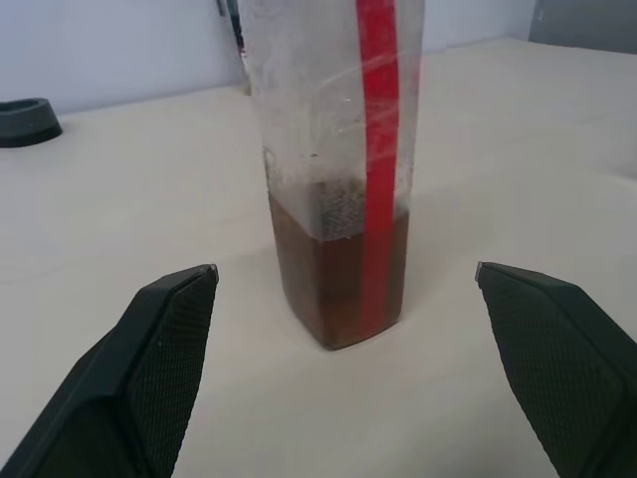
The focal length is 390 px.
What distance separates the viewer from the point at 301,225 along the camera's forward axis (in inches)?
5.67

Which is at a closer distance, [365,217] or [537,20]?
[365,217]

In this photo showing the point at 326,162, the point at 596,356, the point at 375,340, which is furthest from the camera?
the point at 375,340

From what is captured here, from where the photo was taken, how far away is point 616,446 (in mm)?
59

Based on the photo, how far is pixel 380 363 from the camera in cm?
16.4

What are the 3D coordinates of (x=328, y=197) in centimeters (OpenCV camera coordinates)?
(0.3, -1.5, 13.0)

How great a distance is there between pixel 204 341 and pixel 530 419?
0.073 meters

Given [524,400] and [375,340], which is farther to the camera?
[375,340]

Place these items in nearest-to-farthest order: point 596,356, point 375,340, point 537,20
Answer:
point 596,356
point 375,340
point 537,20

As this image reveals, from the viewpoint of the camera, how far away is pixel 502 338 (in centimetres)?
9.2

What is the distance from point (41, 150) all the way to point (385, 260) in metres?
0.420

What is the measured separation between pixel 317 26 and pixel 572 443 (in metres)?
0.109

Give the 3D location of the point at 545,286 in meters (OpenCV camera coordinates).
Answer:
(0.044, 0.009, 0.076)

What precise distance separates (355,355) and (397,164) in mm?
83

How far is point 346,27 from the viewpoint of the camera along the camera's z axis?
0.347ft

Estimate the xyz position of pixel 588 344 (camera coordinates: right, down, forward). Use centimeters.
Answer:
(4.3, 1.6, 6.3)

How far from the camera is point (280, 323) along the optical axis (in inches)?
7.32

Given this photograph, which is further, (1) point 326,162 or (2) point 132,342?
(1) point 326,162

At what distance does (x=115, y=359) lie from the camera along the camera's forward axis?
6.1 cm

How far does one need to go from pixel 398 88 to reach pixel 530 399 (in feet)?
0.297

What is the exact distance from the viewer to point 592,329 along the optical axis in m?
0.065

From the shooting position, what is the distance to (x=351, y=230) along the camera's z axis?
0.140 metres
